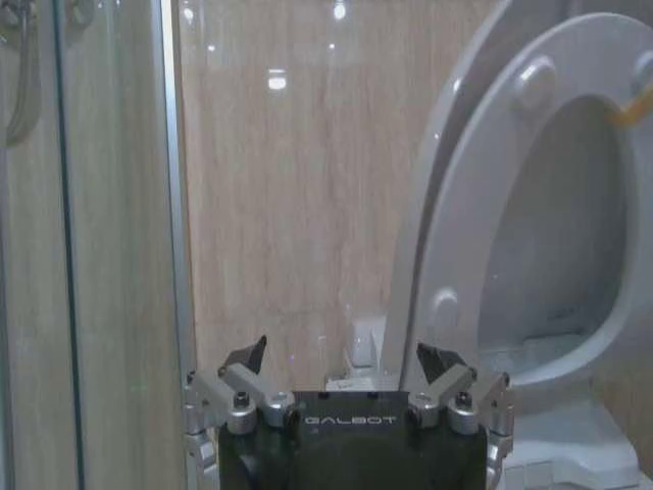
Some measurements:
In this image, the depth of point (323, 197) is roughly 871 mm.
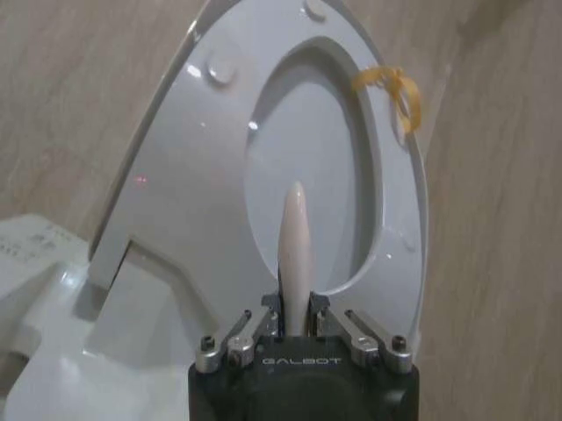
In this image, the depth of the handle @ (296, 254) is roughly 191 mm.
